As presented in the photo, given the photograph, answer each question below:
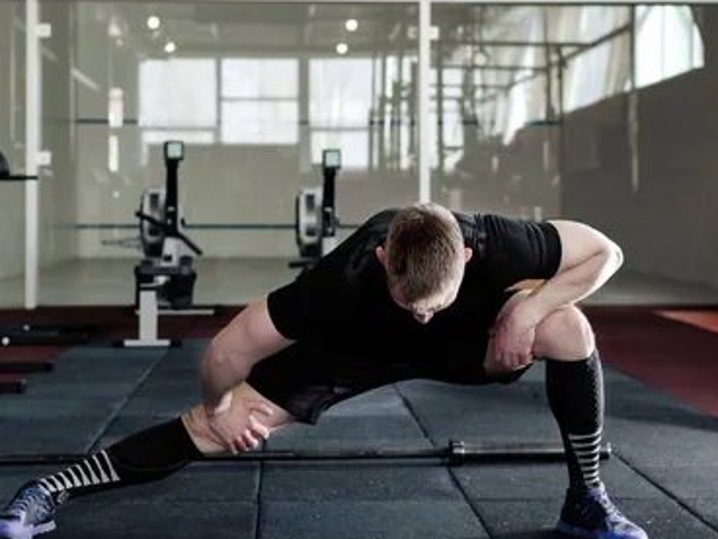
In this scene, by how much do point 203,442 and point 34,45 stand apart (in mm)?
5945

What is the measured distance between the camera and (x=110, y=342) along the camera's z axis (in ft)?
18.5

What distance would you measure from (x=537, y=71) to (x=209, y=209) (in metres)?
2.82

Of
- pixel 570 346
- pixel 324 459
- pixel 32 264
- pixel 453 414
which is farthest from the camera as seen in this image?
pixel 32 264

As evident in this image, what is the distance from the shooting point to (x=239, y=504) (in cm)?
260

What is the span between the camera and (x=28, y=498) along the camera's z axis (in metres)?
2.27

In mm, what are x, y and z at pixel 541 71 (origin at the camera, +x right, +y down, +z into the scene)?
(1444, -1572, 8345)

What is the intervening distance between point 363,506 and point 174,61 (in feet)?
19.7

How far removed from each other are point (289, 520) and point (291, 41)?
241 inches

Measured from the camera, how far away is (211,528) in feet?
7.86

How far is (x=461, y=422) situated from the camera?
365 cm

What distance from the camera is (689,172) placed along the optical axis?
8259mm

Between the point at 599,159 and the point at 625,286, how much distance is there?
1.03 metres

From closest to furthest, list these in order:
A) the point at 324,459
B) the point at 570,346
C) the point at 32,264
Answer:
1. the point at 570,346
2. the point at 324,459
3. the point at 32,264

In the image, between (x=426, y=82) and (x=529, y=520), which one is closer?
(x=529, y=520)

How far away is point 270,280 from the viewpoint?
812 centimetres

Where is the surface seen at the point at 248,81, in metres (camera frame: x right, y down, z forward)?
(-0.86, -1.47, 8.11)

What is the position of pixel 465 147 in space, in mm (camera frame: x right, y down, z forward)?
(811, -934, 8036)

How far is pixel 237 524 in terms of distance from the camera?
7.97 feet

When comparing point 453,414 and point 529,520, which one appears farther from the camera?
point 453,414

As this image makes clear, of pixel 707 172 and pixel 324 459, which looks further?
pixel 707 172

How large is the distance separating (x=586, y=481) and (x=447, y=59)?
609 cm

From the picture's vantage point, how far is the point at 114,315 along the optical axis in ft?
24.1
